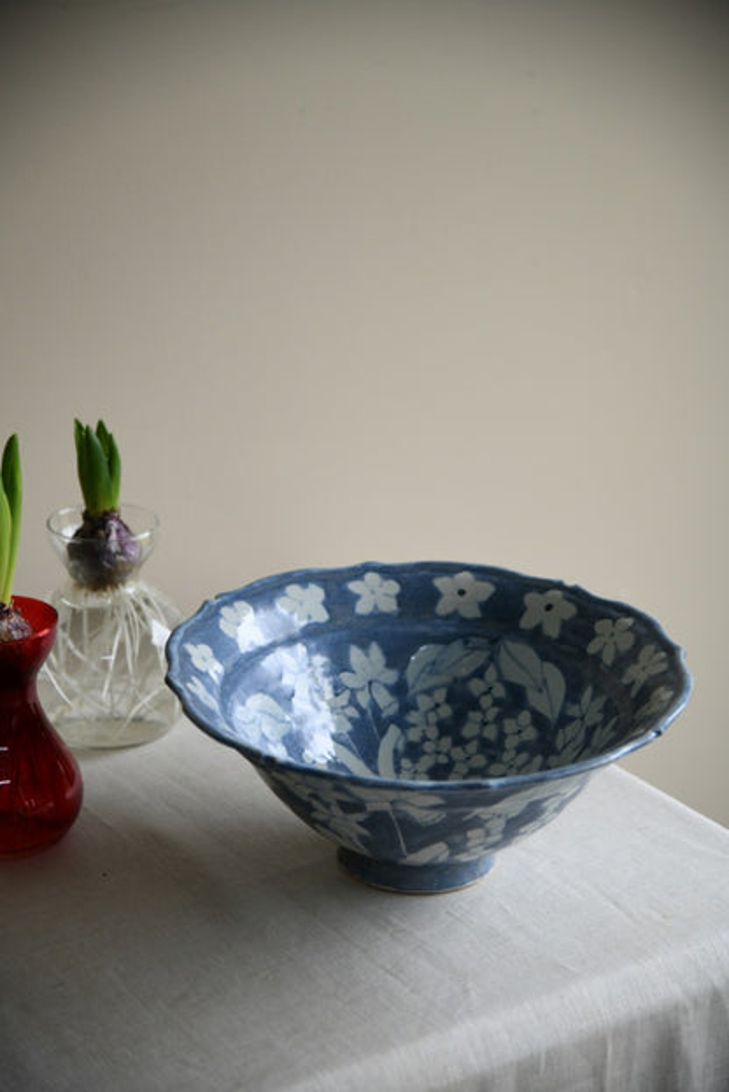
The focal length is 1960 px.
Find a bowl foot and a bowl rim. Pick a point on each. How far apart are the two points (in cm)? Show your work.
Bowl foot: at (414, 873), depth ≈ 111.5 cm
Bowl rim: at (433, 786), depth ≈ 101.1 cm
Difference in the image plane ≈ 6.3 cm
Depth difference = 111.5 − 101.1 = 10.4 cm
Total distance = √(difference in the image plane² + depth difference²) = √(6.3² + 10.4²) = 12.2 cm
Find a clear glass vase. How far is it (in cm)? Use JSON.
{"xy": [109, 645], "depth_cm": 128.3}
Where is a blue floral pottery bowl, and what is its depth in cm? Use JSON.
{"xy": [426, 703], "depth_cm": 124.7}
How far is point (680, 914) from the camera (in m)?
1.10
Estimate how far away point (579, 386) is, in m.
1.53
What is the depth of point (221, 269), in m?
1.36
